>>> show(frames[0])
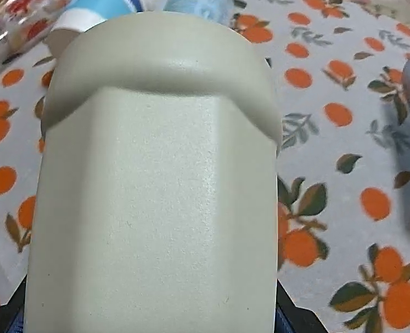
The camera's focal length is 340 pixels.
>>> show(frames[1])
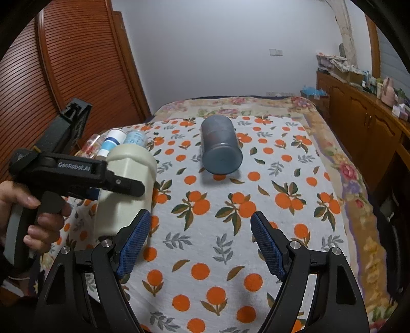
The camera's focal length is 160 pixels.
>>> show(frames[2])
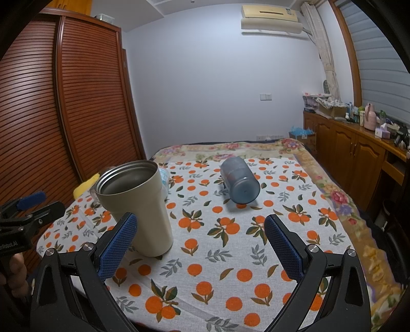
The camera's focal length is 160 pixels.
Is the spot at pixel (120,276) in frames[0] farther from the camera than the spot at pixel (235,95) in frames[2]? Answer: nope
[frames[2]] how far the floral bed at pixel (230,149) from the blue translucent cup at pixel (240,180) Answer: approx. 1116 mm
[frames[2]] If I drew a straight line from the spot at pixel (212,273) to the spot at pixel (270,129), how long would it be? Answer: approx. 2318 mm
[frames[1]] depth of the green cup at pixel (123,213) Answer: approx. 162 mm
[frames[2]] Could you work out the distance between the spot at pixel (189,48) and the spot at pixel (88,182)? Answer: approx. 2164 mm
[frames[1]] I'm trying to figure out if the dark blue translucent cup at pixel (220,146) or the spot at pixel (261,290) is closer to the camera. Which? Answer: the spot at pixel (261,290)
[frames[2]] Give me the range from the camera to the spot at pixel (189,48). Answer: approx. 1772 mm
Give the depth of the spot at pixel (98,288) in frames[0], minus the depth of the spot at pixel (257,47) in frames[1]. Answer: -1394 mm
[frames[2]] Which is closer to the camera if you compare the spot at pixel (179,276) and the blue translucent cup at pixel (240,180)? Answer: the spot at pixel (179,276)
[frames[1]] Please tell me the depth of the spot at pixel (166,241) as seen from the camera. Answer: approx. 189 mm
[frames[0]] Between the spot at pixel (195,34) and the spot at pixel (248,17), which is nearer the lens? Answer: the spot at pixel (195,34)
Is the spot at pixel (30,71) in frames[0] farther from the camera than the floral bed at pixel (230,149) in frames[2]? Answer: nope
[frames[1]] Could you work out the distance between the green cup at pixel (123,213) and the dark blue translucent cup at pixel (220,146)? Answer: approx. 156 mm
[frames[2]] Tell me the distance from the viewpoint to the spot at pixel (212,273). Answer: approx. 182 mm
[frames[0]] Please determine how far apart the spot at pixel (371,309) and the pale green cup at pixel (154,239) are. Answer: approx. 134 mm
